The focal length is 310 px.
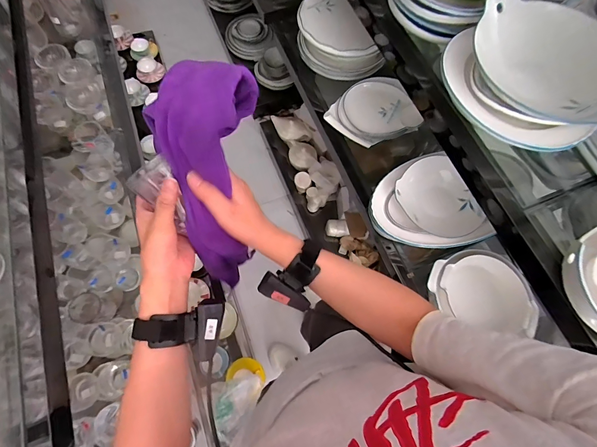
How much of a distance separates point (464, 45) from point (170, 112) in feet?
1.750

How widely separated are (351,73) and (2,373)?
1124 mm

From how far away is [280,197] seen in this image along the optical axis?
156.5 centimetres

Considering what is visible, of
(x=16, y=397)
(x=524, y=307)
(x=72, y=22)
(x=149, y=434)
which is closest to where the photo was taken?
(x=149, y=434)

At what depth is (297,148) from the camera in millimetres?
1423

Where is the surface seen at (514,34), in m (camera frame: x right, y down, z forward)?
(0.437, -0.383, 0.633)

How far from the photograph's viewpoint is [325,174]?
138.8 centimetres

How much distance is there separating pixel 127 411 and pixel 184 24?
2.619 m

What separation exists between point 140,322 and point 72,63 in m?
1.049

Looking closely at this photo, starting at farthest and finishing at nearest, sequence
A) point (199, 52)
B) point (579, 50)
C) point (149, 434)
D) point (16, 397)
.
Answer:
point (199, 52)
point (579, 50)
point (16, 397)
point (149, 434)

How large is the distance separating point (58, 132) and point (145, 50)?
3.134 ft

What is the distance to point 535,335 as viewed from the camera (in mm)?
767

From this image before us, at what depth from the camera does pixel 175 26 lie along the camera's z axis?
2230mm

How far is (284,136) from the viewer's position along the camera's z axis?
4.796ft

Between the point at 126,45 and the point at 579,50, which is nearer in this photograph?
the point at 579,50

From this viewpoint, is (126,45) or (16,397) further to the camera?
(126,45)

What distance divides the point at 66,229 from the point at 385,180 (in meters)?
0.865

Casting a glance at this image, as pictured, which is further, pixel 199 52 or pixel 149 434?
pixel 199 52

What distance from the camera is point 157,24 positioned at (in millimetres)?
2168

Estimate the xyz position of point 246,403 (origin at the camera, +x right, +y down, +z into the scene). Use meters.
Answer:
(-0.175, 0.601, 1.043)

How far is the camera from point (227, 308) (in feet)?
4.084

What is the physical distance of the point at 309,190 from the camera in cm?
139.0

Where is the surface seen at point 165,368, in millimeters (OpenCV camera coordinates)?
(-148, 162, 347)
